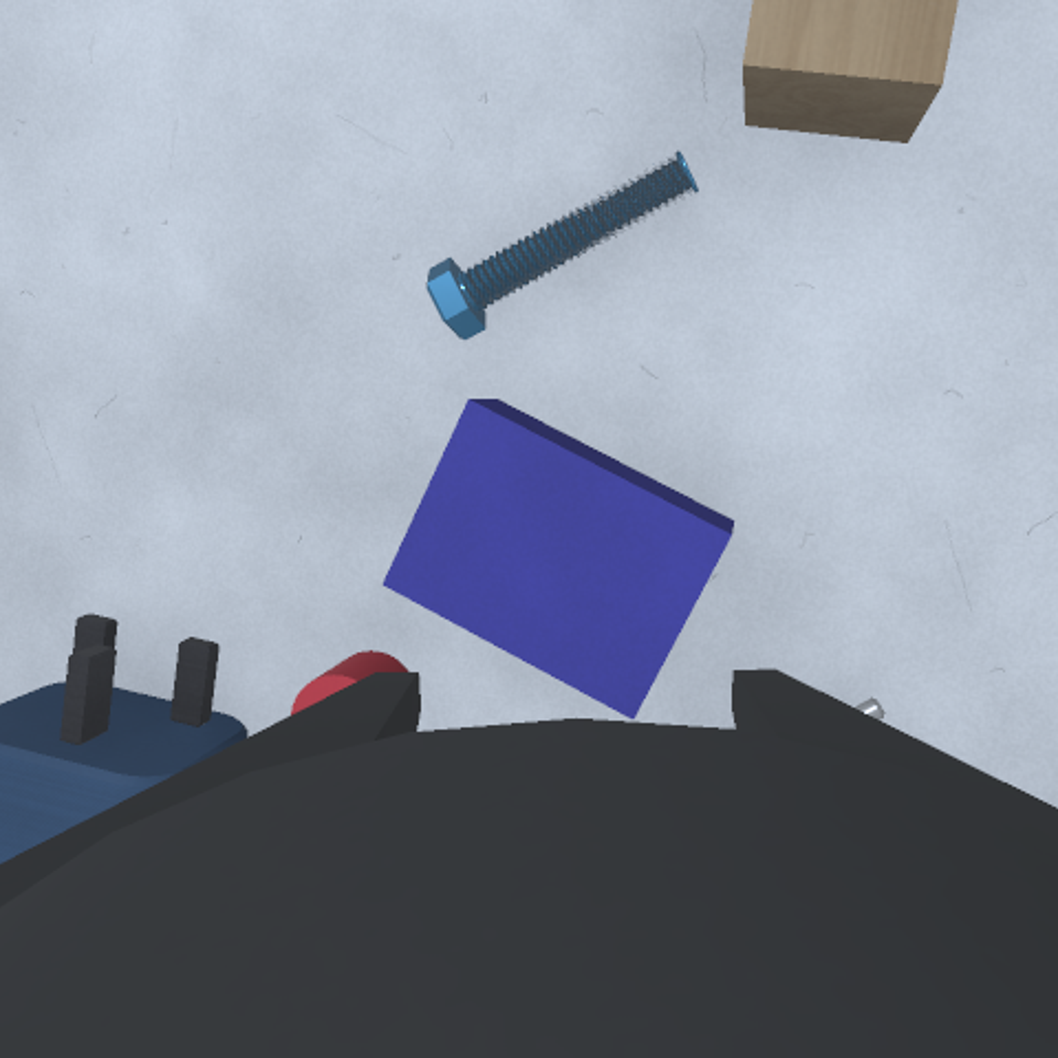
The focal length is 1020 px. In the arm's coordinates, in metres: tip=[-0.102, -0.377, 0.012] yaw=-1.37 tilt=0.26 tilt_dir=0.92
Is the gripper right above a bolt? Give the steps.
Bolt: pixel (549, 247)
Going straight down, the gripper lands at: (637, 588)
Error right in the picture ≈ -0.017 m
Error up in the picture ≈ 0.058 m
Picture right, in the arm's axes = (cos(yaw), sin(yaw)) = (cos(-1.37), sin(-1.37)) = (0.199, -0.980)
Picture up, in the arm's axes = (-sin(yaw), cos(yaw)) = (0.980, 0.199)
Move = error right * picture right + error up * picture up = -0.017 * (0.199, -0.980) + 0.058 * (0.980, 0.199) = (0.053, 0.028) m
Target = tip + move = (-0.102, -0.377) + (0.053, 0.028) = (-0.049, -0.349) m
Length of the move = sqrt(0.053^2 + 0.028^2) = 0.060 m
Lined up (within 0.02 m)? 0.060 >= 0.02, so no
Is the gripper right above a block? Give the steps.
Block: pixel (558, 554)
Going straight down, the gripper lands at: (637, 588)
Error right in the picture ≈ -0.013 m
Error up in the picture ≈ 0.006 m
Picture right, in the arm's axes = (cos(yaw), sin(yaw)) = (cos(-1.37), sin(-1.37)) = (0.199, -0.980)
Picture up, in the arm's axes = (-sin(yaw), cos(yaw)) = (0.980, 0.199)
Move = error right * picture right + error up * picture up = -0.013 * (0.199, -0.980) + 0.006 * (0.980, 0.199) = (0.003, 0.014) m
Target = tip + move = (-0.102, -0.377) + (0.003, 0.014) = (-0.099, -0.363) m
Length of the move = sqrt(0.003^2 + 0.014^2) = 0.014 m
Lined up (within 0.02 m)? 0.014 < 0.02, so yes
